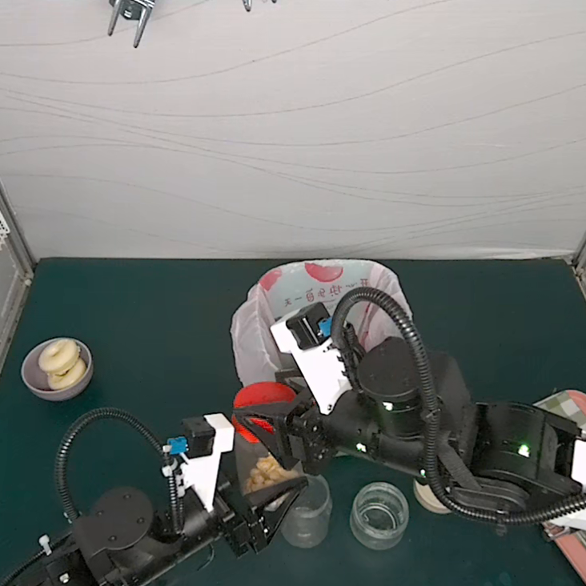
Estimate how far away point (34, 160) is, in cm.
107.1
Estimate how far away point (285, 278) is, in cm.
87.7
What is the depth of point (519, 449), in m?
0.436
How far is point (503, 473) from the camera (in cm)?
42.7
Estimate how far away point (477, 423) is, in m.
0.474
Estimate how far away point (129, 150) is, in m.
1.062
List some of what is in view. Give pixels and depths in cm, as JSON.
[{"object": "beige lid glass peanut jar", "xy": [379, 514], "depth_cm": 89.3}, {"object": "grey bowl with buns", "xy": [58, 369], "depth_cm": 98.3}]
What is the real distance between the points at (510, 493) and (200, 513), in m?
0.308
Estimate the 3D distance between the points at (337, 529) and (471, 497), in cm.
47.3
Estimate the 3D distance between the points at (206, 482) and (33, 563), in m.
0.189
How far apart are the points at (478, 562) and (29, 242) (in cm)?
103.0
